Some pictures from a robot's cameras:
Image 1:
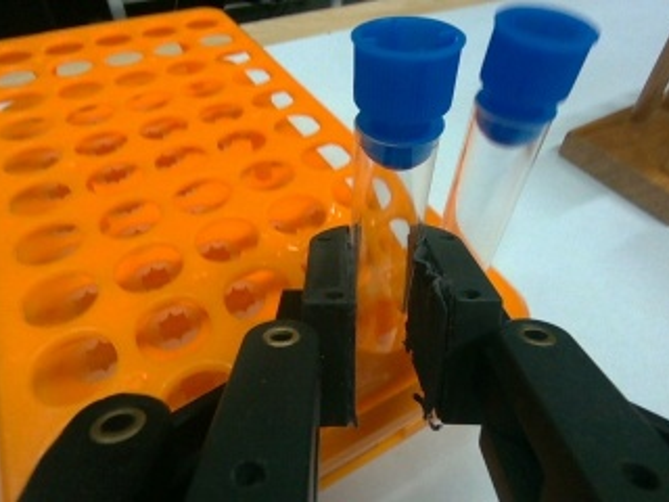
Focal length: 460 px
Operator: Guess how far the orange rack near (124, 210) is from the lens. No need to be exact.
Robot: The depth is 143mm.
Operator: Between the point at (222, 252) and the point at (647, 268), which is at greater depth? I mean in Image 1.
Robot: That's the point at (647, 268).
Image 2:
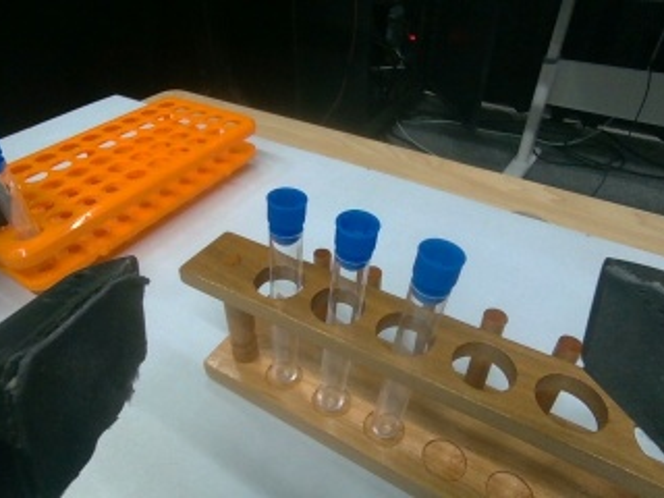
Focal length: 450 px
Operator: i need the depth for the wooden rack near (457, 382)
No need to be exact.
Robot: Looks like 160mm.
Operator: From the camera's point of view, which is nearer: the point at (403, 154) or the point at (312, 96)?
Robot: It's the point at (403, 154).
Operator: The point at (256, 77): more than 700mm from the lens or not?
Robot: Yes.
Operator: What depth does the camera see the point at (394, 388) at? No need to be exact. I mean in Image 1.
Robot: Depth: 93mm.
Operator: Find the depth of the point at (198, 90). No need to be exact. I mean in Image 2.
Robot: Looks like 1656mm.
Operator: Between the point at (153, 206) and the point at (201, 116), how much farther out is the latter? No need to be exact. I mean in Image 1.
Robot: The point at (201, 116) sits 38mm further back.
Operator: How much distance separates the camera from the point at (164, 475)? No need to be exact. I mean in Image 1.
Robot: About 57mm.
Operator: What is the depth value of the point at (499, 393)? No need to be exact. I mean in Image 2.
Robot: 156mm.
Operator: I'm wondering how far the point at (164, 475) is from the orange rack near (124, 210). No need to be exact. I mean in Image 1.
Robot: Somewhere around 105mm.
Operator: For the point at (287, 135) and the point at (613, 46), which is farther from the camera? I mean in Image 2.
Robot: The point at (613, 46) lies farther out.
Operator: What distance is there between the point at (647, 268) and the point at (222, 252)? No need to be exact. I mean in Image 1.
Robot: Approximately 177mm.
